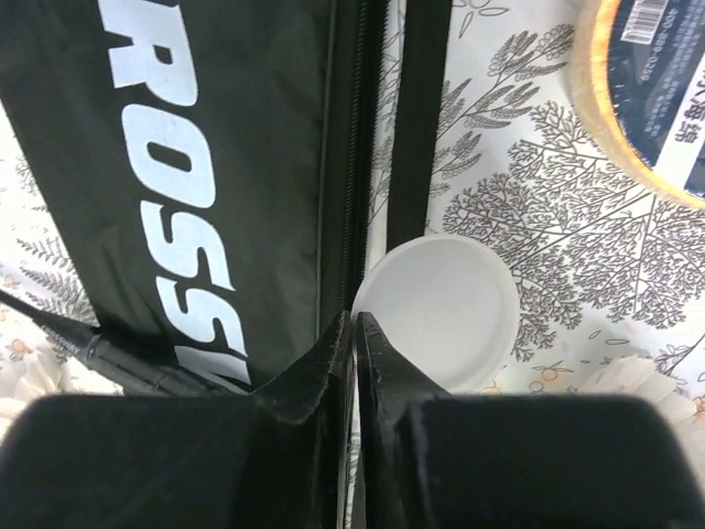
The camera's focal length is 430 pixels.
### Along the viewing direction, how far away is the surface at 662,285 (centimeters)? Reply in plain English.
The surface at 662,285 is at a depth of 17.7 cm.

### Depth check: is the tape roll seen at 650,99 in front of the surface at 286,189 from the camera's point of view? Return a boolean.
True

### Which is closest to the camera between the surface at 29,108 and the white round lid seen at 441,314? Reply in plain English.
Comparing the surface at 29,108 and the white round lid seen at 441,314, the smaller distance from the camera belongs to the white round lid seen at 441,314.

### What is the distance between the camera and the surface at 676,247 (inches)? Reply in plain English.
The camera is separated from the surface at 676,247 by 6.7 in.

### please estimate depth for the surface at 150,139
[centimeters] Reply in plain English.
The camera is separated from the surface at 150,139 by 20.8 cm.

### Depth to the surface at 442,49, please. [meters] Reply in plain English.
Relative to the camera, the surface at 442,49 sits at a depth of 0.167 m.

